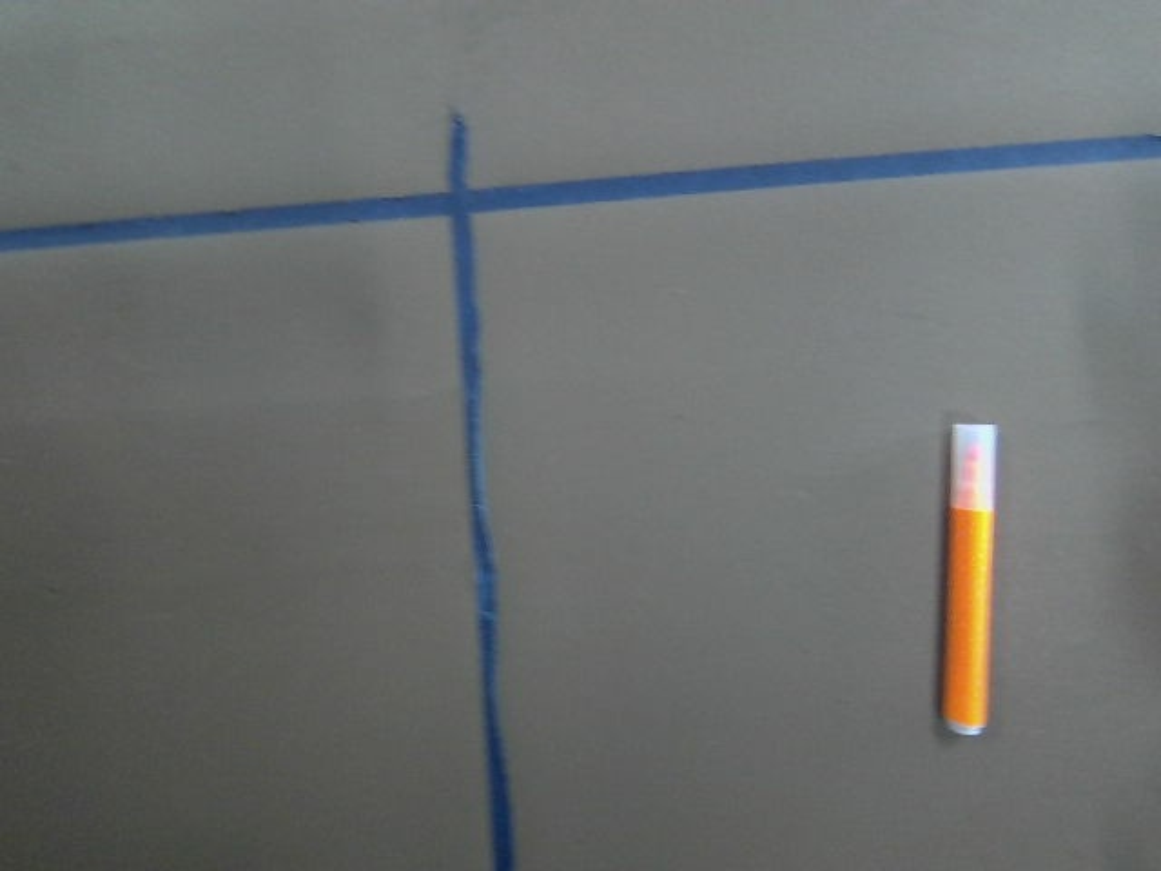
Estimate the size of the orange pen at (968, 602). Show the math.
Actual size ≈ 13.4 cm
Opposite edges: (964, 734), (974, 425)
Size in the image = sqrt((974 - 964)^2 + (734 - 425)^2) = 309 px
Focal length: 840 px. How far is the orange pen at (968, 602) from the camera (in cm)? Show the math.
Distance = focal length * actual size / size in the image = 840 * 13.4 / 309 = 36.4 cm
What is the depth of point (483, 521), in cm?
37.3
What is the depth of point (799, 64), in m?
0.35
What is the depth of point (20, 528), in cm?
38.1
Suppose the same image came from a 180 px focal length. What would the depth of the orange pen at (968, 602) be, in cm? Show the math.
Distance = focal length * actual size / size in the image = 180 * 13.4 / 309 = 7.8 cm
